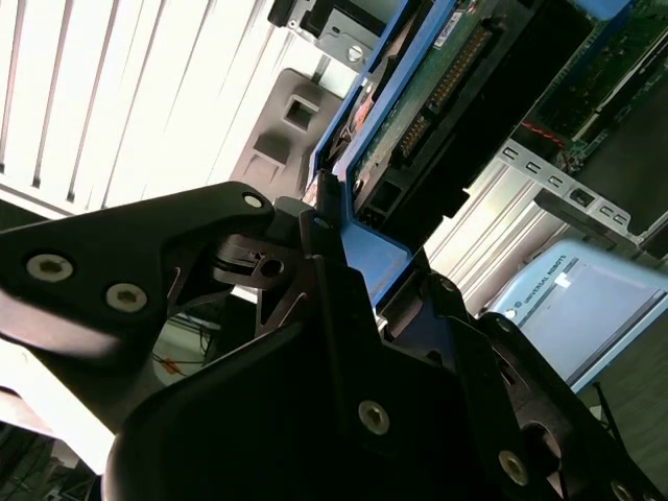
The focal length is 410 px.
how far past the disk at (437, 84) is point (147, 180), depth-wise
Answer in inches. Just the number.

14.5

how far past point (387, 163) is point (400, 20), depth-wise
Answer in inches. Just the number.

2.6

how far past point (134, 286) is point (223, 338), depth-wise
Answer in inches. Just the number.

48.8

